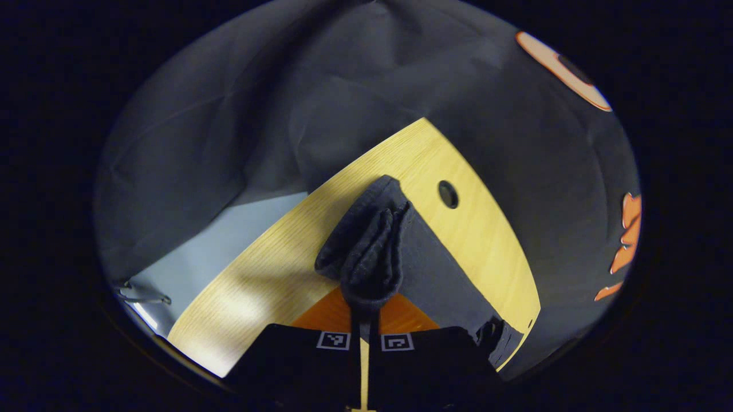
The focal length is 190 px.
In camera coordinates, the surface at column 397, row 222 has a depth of 154 mm.
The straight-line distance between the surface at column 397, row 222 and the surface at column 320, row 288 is 92 mm.
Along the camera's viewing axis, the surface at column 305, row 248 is 142 mm out.
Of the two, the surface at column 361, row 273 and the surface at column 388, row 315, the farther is the surface at column 361, row 273.
